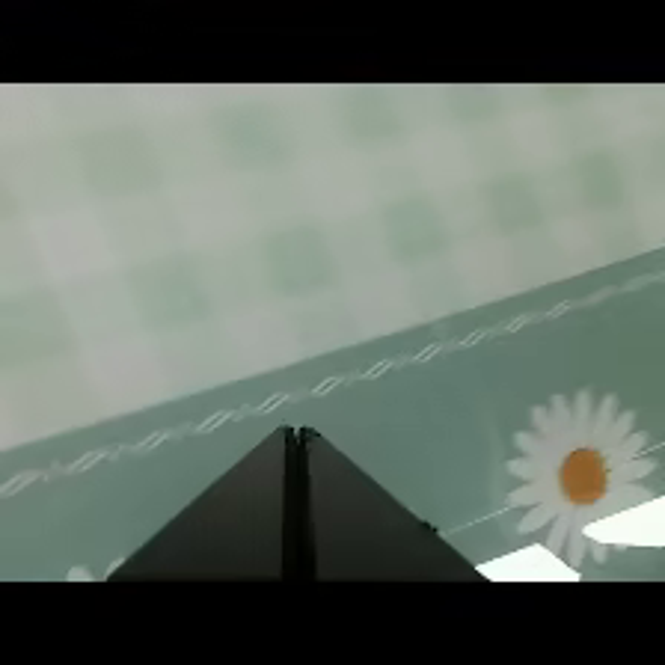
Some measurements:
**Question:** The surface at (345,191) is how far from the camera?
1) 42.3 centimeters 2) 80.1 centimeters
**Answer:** 1)

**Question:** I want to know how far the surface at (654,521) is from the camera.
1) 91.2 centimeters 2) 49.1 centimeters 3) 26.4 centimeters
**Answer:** 2)

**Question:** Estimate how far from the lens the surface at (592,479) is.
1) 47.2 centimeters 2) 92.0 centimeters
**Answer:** 1)

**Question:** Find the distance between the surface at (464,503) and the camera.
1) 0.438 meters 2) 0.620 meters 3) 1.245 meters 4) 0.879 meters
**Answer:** 1)

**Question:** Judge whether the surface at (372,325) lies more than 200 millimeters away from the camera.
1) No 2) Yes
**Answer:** 2)

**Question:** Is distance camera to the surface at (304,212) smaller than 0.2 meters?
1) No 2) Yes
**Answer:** 1)

